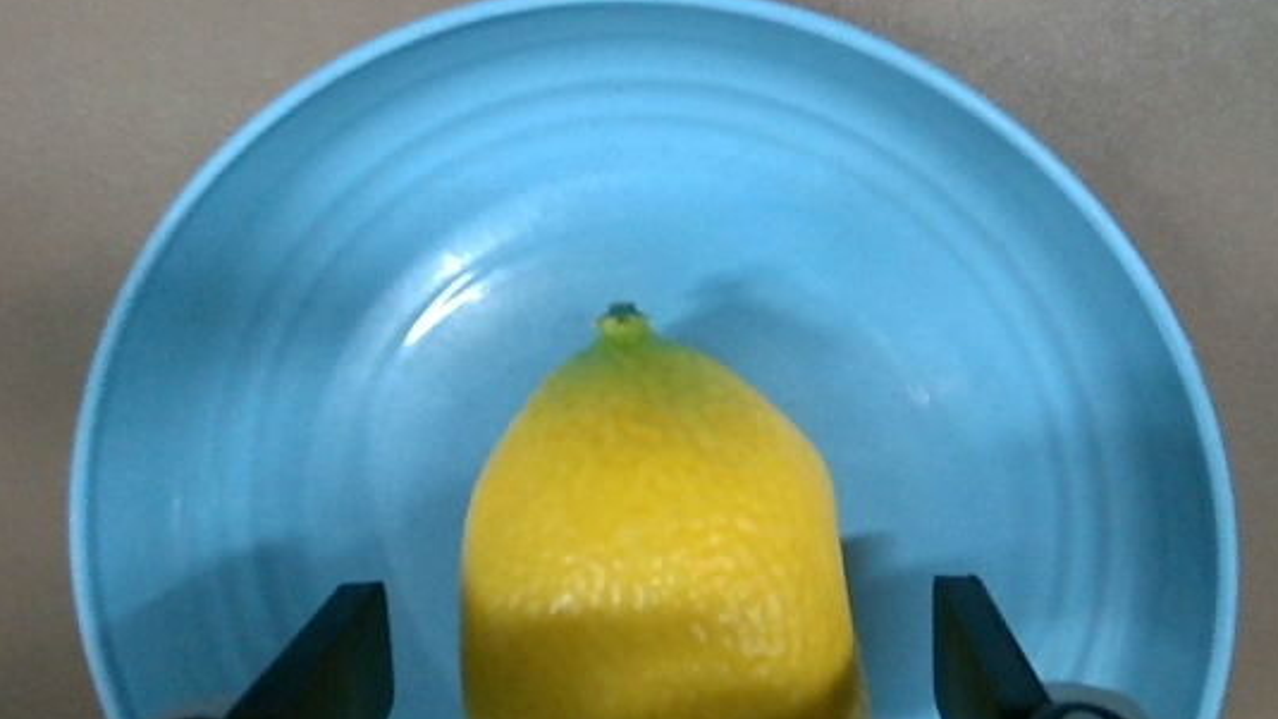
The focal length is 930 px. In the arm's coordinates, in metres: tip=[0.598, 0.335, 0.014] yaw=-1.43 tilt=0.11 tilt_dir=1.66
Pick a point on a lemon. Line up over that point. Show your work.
Lemon: pixel (665, 598)
Where the gripper would land: (663, 591)
Offset right in the picture ≈ 0.008 m
Offset up in the picture ≈ 0.021 m
Picture right, in the arm's axes = (cos(yaw), sin(yaw)) = (cos(-1.43), sin(-1.43)) = (0.140, -0.990)
Picture up, in the arm's axes = (-sin(yaw), cos(yaw)) = (0.990, 0.140)
Move = offset right · picture right + offset up · picture up = 0.008 · (0.140, -0.990) + 0.021 · (0.990, 0.140) = (0.022, -0.005) m
Goal = tip + move = (0.598, 0.335) + (0.022, -0.005) = (0.620, 0.330) m
Length of the move = √(0.022² + (-0.005)²) = 0.023 m
Lined up before the move (within 0.02 m)? 0.023 ≥ 0.02, so no
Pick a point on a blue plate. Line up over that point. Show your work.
Blue plate: pixel (314, 299)
Where the gripper would land: (663, 591)
Offset right in the picture ≈ -0.064 m
Offset up in the picture ≈ 0.052 m
Picture right, in the arm's axes = (cos(yaw), sin(yaw)) = (cos(-1.43), sin(-1.43)) = (0.140, -0.990)
Picture up, in the arm's axes = (-sin(yaw), cos(yaw)) = (0.990, 0.140)
Move = offset right · picture right + offset up · picture up = -0.064 · (0.140, -0.990) + 0.052 · (0.990, 0.140) = (0.043, 0.071) m
Goal = tip + move = (0.598, 0.335) + (0.043, 0.071) = (0.641, 0.406) m
Length of the move = √(0.043² + 0.071²) = 0.083 m
Lined up before the move (within 0.02 m)? 0.083 ≥ 0.02, so no
